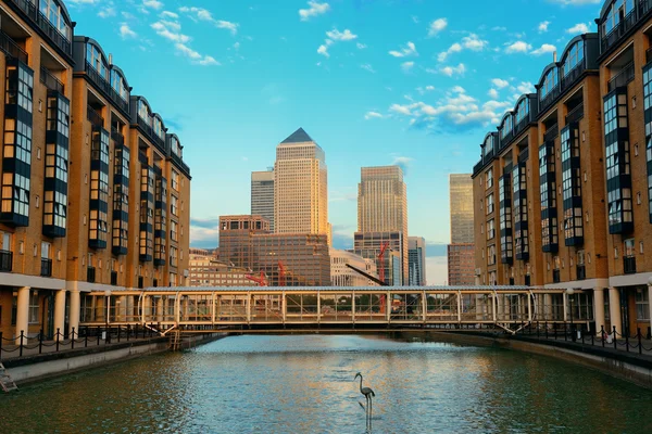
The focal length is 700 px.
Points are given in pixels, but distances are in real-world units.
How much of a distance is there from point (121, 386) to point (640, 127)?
4580 centimetres

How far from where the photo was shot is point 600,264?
6894cm

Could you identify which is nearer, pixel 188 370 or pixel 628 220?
pixel 188 370

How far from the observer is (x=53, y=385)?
39.7 m

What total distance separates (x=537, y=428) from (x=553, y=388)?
12020 mm

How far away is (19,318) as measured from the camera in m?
54.8

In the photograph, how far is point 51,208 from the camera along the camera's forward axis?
5969 centimetres

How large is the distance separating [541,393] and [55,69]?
5222 cm

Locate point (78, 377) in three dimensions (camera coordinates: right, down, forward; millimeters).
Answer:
(-15621, 10128, 44344)

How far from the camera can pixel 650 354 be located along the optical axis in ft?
141

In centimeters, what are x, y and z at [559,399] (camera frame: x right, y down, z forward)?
(1173, 921, 3531)

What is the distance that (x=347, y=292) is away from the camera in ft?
244

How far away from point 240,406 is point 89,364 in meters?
20.3

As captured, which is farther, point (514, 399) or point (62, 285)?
point (62, 285)

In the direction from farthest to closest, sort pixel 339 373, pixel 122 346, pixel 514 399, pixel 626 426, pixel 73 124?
pixel 73 124 > pixel 122 346 > pixel 339 373 > pixel 514 399 > pixel 626 426

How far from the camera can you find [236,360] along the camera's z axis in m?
60.0

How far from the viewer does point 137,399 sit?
3572cm

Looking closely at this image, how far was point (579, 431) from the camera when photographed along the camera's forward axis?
27.4 metres

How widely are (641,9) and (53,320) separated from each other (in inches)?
2279

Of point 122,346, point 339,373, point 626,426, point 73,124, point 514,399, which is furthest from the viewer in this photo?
point 73,124

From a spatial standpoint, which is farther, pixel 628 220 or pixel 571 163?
pixel 571 163

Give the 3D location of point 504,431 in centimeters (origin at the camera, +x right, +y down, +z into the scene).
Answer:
(702, 842, 2755)

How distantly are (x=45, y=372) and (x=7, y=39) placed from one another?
89.2 feet
